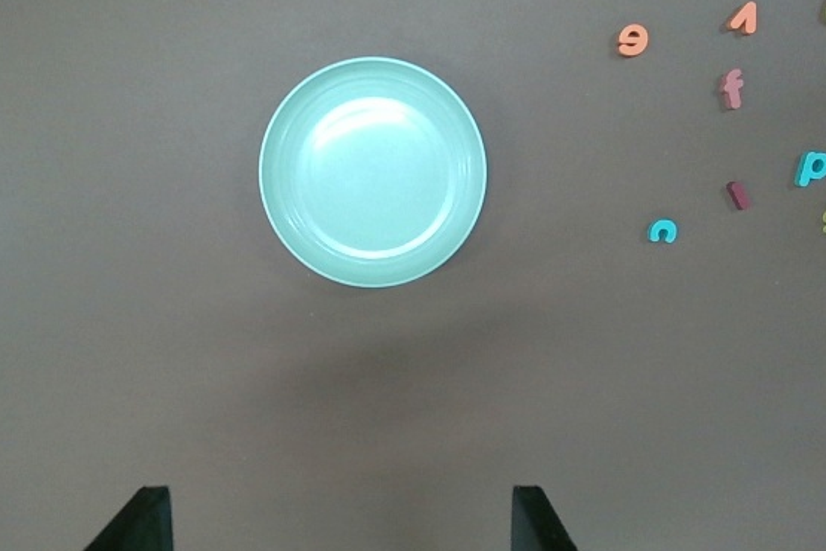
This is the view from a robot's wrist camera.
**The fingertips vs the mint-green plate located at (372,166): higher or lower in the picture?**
lower

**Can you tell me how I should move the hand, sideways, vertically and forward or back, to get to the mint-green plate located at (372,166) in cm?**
right 0.4 cm, then up 13.3 cm, then forward 36.3 cm

